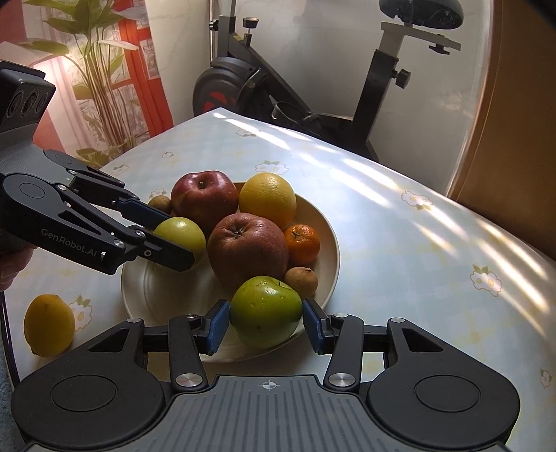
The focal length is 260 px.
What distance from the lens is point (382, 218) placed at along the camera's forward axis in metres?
0.273

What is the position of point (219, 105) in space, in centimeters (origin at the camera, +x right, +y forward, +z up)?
(-19.5, 95.5, 57.2)

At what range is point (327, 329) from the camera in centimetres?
10.1

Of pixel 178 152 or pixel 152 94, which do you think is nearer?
pixel 178 152

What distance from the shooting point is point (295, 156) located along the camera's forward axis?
0.371 meters

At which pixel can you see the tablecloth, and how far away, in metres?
(400, 243), 0.246 metres

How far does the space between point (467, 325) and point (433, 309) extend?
4.0 centimetres

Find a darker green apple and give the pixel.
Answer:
(266, 311)

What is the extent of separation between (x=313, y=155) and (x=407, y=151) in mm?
737

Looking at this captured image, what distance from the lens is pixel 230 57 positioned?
2.546ft

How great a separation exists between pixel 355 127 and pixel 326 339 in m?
0.723

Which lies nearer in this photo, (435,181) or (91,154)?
(91,154)

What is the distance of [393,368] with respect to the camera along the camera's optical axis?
0.056 m

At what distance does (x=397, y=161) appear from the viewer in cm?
93.0

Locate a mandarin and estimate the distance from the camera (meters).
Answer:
(302, 243), 0.217 meters

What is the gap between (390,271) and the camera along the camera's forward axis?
0.225 metres

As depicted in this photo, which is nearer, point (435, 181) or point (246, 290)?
point (246, 290)

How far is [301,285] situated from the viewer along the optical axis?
19.6cm

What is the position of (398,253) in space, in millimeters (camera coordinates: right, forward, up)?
(132, 238, -10)

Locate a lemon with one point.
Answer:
(49, 325)

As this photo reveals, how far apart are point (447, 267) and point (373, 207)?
11.2 centimetres
